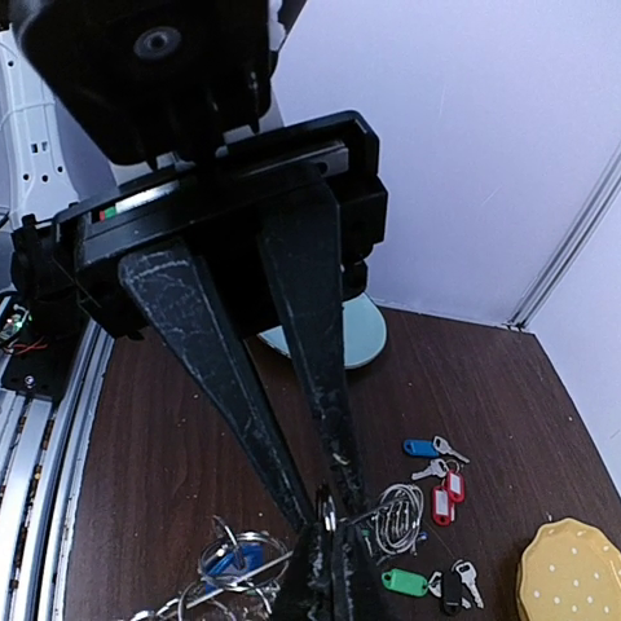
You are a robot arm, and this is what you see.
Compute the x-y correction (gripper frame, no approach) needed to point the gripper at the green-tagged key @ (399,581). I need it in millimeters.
67 mm right and 287 mm down

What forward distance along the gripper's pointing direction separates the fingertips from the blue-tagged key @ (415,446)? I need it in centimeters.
31.7 cm

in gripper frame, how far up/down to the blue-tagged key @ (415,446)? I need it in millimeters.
252 mm down

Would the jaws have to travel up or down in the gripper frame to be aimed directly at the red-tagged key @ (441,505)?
down

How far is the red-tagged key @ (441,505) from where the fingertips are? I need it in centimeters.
39.4 cm

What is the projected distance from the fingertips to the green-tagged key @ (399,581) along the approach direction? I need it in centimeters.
15.9 cm

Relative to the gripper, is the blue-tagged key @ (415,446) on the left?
no

